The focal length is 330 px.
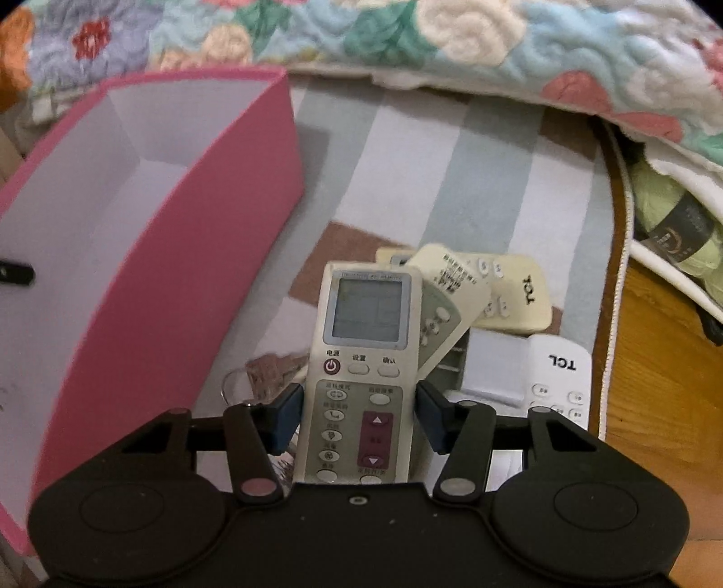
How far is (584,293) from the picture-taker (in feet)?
0.713

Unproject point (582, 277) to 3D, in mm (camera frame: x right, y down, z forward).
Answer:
(173, -28, 219)

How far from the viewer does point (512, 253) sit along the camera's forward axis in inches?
8.98

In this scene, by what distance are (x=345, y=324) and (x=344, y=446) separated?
4.7 cm

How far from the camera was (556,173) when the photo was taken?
22.1 cm

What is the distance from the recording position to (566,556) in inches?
1.34

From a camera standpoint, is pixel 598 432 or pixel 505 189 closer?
pixel 598 432

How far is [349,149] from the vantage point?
248 millimetres

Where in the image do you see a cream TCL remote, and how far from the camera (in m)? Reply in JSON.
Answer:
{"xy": [515, 294], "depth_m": 0.205}

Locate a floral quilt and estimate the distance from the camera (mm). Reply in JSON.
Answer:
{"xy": [361, 40], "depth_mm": 164}

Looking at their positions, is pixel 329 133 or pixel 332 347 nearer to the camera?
pixel 332 347

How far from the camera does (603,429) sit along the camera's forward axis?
180 millimetres

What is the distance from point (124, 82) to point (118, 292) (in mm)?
225

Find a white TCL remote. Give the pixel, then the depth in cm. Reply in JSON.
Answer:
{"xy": [561, 380], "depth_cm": 18.0}

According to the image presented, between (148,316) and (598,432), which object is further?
(598,432)

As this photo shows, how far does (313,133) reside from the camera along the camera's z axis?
24.9 cm

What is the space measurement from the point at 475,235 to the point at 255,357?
17.4 centimetres

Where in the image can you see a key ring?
(231, 383)

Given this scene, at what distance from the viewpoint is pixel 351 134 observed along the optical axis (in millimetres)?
247

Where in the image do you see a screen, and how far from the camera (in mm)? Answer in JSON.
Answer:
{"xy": [368, 310], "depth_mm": 135}

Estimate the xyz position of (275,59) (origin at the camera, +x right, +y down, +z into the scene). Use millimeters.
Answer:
(-62, -192, 198)

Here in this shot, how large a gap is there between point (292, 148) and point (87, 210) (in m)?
0.212
